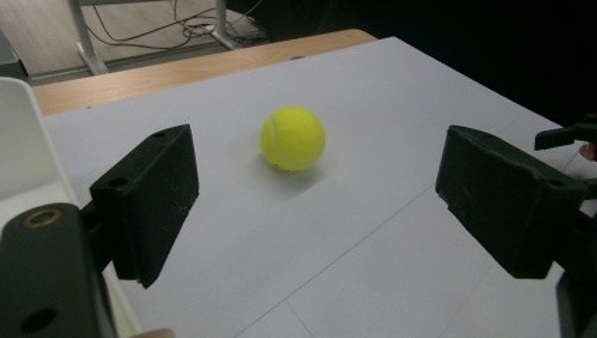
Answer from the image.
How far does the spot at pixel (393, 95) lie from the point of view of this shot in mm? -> 485 mm
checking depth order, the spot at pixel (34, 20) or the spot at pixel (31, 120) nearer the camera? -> the spot at pixel (31, 120)
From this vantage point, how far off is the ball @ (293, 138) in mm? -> 283 mm
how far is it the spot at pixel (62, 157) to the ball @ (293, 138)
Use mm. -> 221 mm
